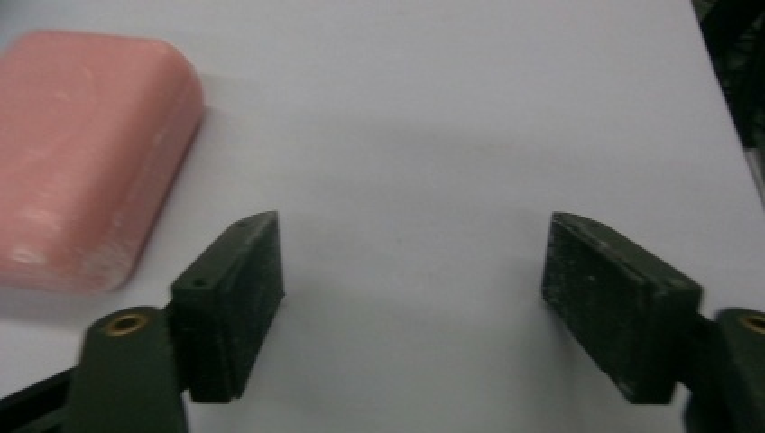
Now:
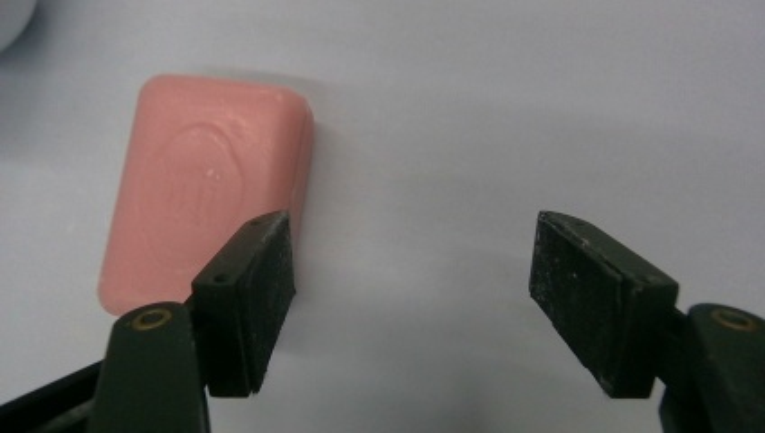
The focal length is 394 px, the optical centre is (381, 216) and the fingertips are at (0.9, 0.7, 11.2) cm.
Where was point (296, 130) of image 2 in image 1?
[175, 77]
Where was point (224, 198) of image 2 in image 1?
[67, 120]
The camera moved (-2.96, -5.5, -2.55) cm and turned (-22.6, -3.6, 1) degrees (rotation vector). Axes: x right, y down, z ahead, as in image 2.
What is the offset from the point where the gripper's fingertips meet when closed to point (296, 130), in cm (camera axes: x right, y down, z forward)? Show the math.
In image 1: (175, 77)
Lens distortion: small
Corrected for the turn = (175, 77) rotated by (22.6, 3.6, -1) degrees = (153, -124)
Disparity in y = -124 - 130 = -254 px
Pixels from centre = -124 - 216 = -340 px
Depth = (focal length * move down - pixels from centre * move ahead) / disparity = (394 * (-5.5) - (-340) * (-2.55)) / (-254) = (-2167 - 867) / (-254) = -3034 / (-254) = 11.9 cm
Right of the camera = (x - centre x) * depth / focal length = (296 - 381) * 11.9 / 394 = -2.6 cm
Down from the camera = (y - centre y) * depth / focal length = (130 - 216) * 11.9 / 394 = -2.6 cm
Offset = (right, down, depth) - fingertips = (-2.6, -2.6, 11.9) - (0.9, 0.7, 11.2) = (-3.5, -3.3, 0.7) cm
Is that point where the fingertips would close? no
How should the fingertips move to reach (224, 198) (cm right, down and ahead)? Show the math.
In image 1: (67, 120)
Lens distortion: small
Corrected for the turn = (67, 120) rotated by (22.6, 3.6, -1) degrees = (47, -55)
Disparity in y = -55 - 198 = -253 px
Pixels from centre = -55 - 216 = -271 px
Depth = (focal length * move down - pixels from centre * move ahead) / disparity = (394 * (-5.5) - (-271) * (-2.55)) / (-253) = (-2167 - 691.05) / (-253) = -2858.05 / (-253) = 11.3 cm
Right of the camera = (x - centre x) * depth / focal length = (224 - 381) * 11.3 / 394 = -4.5 cm
Down from the camera = (y - centre y) * depth / focal length = (198 - 216) * 11.3 / 394 = -0.5 cm
Offset = (right, down, depth) - fingertips = (-4.5, -0.5, 11.3) - (0.9, 0.7, 11.2) = (-5.4, -1.2, 0.1) cm
Is that point where the fingertips would close? no
